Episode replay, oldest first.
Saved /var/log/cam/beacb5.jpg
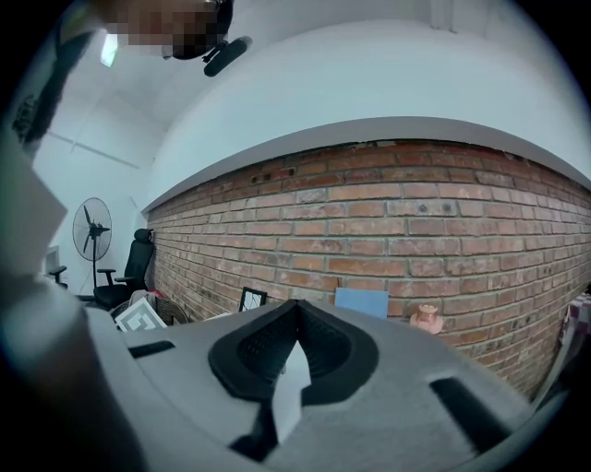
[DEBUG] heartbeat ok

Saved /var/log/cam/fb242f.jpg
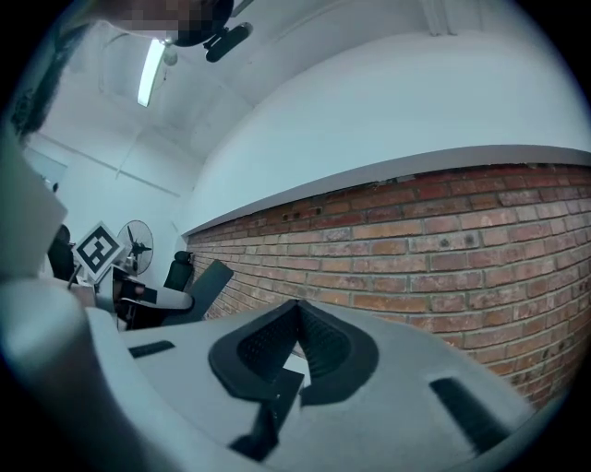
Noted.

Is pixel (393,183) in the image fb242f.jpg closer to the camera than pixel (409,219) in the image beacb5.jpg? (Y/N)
N
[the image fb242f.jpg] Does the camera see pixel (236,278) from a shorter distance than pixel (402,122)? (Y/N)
N
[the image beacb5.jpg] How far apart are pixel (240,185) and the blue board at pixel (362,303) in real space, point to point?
about 0.701 meters
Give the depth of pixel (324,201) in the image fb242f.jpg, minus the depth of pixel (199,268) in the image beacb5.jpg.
-0.096 meters
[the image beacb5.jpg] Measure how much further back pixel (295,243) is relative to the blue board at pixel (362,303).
about 0.135 meters
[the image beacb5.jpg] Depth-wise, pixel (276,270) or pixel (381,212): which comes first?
pixel (381,212)
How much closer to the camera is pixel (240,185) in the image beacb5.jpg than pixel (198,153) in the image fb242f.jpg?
1.685 meters
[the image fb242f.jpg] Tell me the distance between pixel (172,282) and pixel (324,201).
about 2.018 meters
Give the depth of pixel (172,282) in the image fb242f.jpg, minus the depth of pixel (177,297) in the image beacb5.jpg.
0.572 meters
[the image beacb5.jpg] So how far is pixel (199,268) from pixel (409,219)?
about 0.995 meters
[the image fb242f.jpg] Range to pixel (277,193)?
about 0.593 meters
